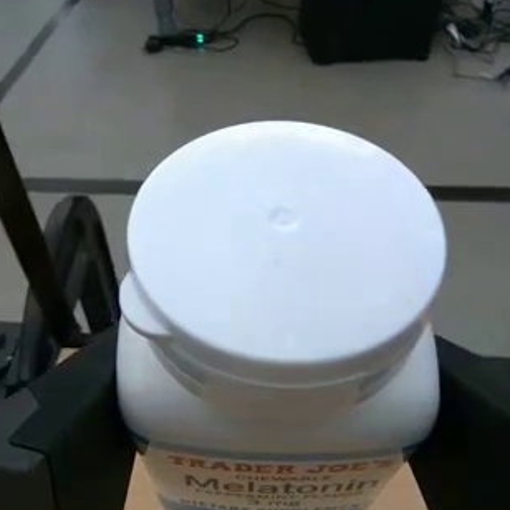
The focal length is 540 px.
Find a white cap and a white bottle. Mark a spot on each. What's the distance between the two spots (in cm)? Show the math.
White cap: pixel (287, 239), depth ≈ 6.5 cm
White bottle: pixel (279, 375), depth ≈ 6.1 cm
Difference across the image ≈ 1.6 cm
Depth difference = 6.5 - 6.1 = 0.4 cm
Distance = √(difference across the image² + depth difference²) = √(1.6² + 0.4²) = 1.6 cm
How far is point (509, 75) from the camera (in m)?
1.915
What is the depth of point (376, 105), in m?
1.853
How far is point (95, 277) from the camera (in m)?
0.260
